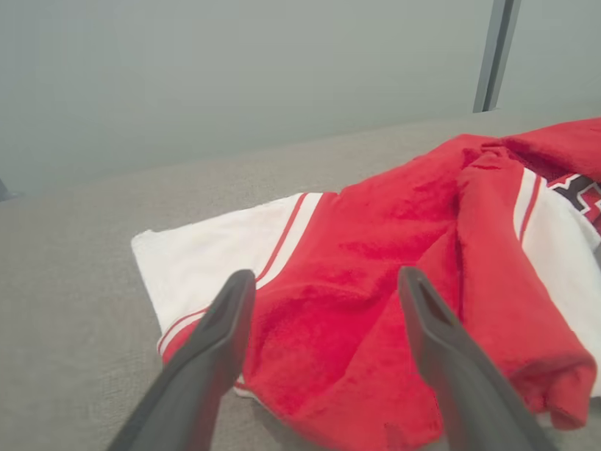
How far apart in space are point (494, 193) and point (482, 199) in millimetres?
11

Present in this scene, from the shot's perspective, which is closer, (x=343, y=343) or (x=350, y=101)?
(x=343, y=343)

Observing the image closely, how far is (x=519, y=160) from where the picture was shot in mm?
252

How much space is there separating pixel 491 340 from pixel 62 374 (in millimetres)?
223

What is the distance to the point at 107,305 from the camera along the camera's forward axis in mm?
239

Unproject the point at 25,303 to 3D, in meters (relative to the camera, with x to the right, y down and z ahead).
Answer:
(-0.185, 0.053, 0.251)

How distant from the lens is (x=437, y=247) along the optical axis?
210mm

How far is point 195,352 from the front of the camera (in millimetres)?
76

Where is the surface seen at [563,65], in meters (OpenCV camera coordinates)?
(0.597, -0.369, 0.787)

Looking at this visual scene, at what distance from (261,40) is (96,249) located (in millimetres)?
495

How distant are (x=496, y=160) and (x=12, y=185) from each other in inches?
31.65

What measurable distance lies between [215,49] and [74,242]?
0.458 meters

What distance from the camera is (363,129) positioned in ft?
2.532

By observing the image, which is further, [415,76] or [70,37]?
[415,76]

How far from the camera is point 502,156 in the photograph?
0.797 feet

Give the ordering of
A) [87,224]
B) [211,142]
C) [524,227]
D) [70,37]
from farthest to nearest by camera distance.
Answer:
[211,142]
[70,37]
[87,224]
[524,227]

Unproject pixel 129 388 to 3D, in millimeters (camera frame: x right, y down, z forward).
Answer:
(-90, 85, 189)

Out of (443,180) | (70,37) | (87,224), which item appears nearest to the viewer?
(443,180)

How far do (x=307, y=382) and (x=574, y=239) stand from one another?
17.2cm

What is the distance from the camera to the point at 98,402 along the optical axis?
185 millimetres

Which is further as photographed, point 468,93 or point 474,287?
point 468,93

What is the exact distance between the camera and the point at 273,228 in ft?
0.864

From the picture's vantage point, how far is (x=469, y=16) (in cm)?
68.9
